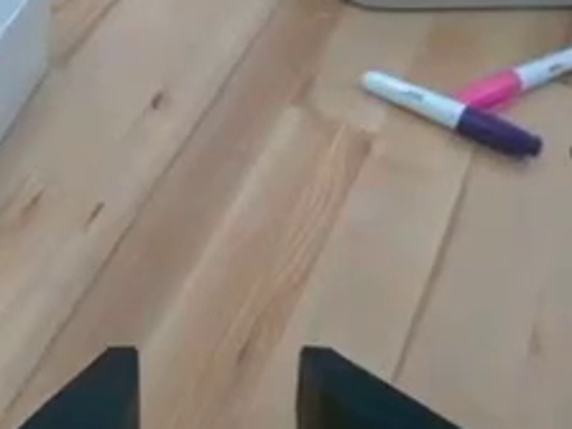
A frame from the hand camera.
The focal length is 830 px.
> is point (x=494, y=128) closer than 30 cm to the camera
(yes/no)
no
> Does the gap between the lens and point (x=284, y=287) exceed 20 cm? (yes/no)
yes
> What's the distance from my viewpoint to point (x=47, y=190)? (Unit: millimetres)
357 mm
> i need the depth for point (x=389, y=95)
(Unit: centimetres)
42.4 cm
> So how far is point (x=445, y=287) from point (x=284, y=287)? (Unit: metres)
0.067 m
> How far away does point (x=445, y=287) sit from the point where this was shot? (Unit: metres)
0.356 m
